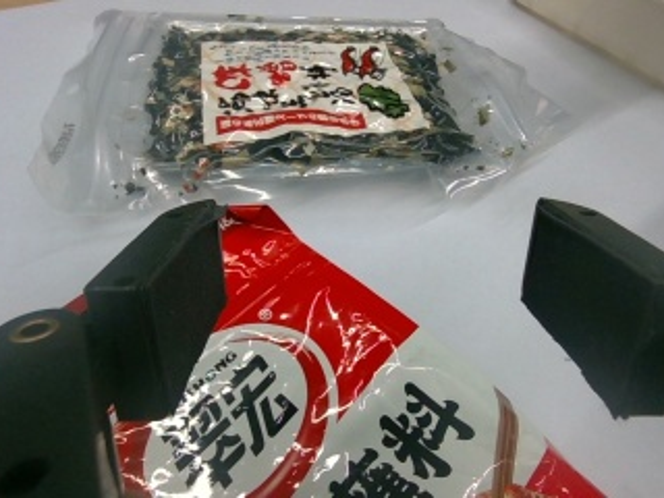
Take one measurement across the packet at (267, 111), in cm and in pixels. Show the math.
Real span ≈ 27.5 cm
Endpoints: (48, 111), (561, 111)
Apparent span = 561 - 48 = 513 px
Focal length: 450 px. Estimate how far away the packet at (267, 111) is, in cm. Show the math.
Depth = focal length * real span / apparent span = 450 * 27.5 / 513 = 24.1 cm
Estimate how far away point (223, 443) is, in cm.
14.4
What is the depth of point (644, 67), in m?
0.33
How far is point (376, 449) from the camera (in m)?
0.15
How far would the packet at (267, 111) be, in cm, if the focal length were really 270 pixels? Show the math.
Depth = focal length * real span / apparent span = 270 * 27.5 / 513 = 14.5 cm
